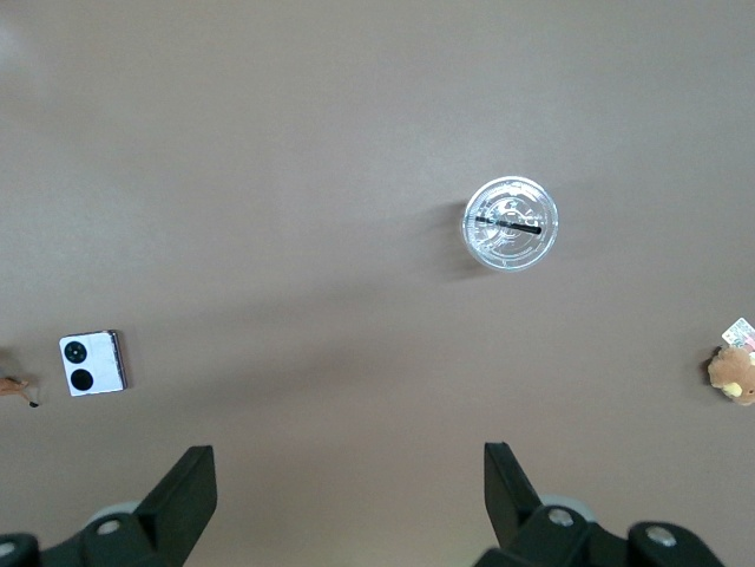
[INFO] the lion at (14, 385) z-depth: 648 mm
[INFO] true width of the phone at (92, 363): 82 mm
